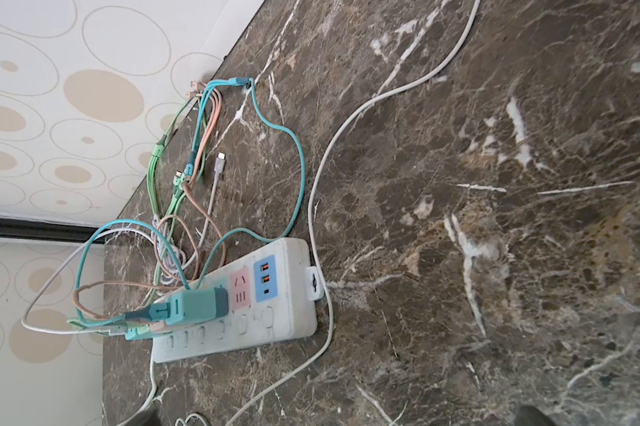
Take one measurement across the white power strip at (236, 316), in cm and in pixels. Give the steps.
Physical size ≈ 7.9 cm
Endpoints: (227, 264), (242, 348)
Size in the image = sqrt((242 - 227)^2 + (348 - 264)^2) = 85 px
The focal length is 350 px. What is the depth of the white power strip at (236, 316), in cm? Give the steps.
Depth = focal length * physical size / size in the image = 350 * 7.9 / 85 = 32.5 cm
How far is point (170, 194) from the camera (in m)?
0.57
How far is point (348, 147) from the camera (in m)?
0.30
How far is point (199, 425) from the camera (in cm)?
42.7
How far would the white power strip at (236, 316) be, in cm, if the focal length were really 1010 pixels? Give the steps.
Depth = focal length * physical size / size in the image = 1010 * 7.9 / 85 = 93.9 cm
